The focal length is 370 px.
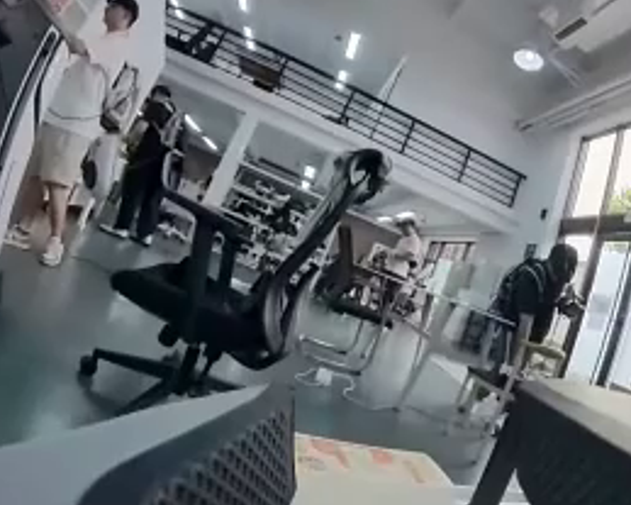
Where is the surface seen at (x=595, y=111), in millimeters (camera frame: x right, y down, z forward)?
(4840, -2456, 4917)

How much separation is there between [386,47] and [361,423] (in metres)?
6.904

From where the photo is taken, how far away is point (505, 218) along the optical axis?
21.097ft

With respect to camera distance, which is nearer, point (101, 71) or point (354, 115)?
point (101, 71)

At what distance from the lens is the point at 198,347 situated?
1362mm

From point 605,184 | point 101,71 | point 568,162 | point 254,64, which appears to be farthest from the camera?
point 254,64

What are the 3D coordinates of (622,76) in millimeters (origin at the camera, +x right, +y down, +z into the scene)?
(4613, -2675, 3958)

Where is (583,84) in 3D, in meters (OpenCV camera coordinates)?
(4.581, -2.929, 4.864)

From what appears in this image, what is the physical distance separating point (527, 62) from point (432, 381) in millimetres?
5298

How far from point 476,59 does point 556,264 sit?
20.056 ft

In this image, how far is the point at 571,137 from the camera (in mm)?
5462

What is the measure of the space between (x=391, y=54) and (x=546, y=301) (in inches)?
247.34

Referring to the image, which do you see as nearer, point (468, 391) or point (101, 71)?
point (101, 71)

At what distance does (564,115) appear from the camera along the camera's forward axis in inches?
214.02

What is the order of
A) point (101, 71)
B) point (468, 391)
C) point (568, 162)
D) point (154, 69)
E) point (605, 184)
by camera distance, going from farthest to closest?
point (568, 162), point (605, 184), point (154, 69), point (468, 391), point (101, 71)

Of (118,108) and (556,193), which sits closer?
(118,108)

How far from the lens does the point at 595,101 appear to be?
15.252ft

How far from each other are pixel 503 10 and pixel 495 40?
80.1 cm

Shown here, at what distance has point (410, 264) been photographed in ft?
16.731

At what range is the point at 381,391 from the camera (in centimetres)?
241.4

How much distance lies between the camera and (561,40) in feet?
12.653

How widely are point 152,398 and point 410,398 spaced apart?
1.779 metres

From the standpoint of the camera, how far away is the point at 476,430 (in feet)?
6.897
